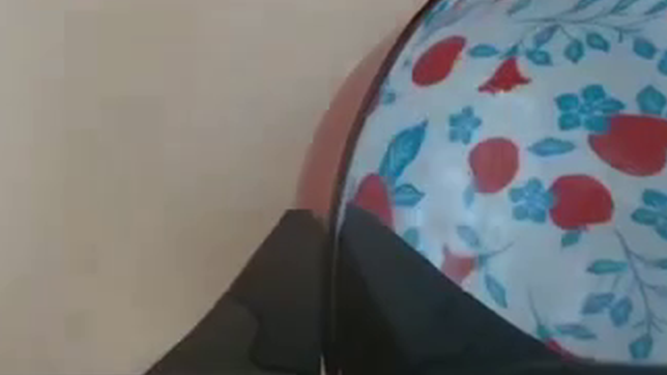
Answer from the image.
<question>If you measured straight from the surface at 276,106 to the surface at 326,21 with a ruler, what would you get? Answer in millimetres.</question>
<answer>27 mm.</answer>
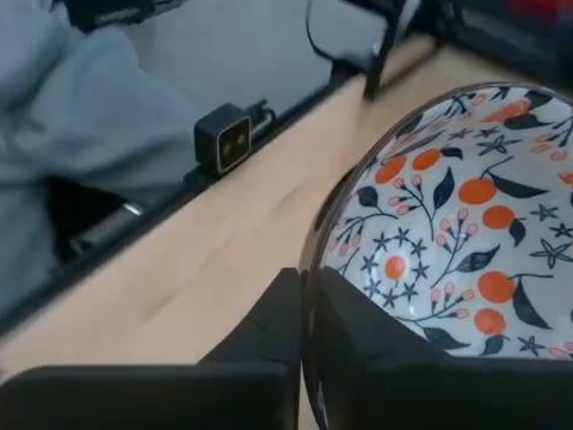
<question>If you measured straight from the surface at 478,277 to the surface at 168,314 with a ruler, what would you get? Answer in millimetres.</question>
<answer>198 mm.</answer>
